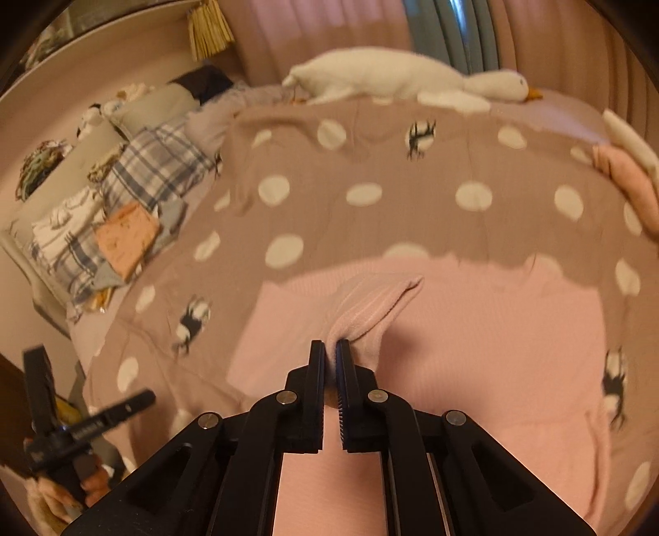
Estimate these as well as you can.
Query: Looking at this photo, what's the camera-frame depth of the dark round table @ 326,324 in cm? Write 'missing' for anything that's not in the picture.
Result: missing
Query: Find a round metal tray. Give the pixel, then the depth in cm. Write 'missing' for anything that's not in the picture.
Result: missing
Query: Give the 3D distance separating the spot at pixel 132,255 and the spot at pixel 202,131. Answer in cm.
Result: Approx. 54.0 centimeters
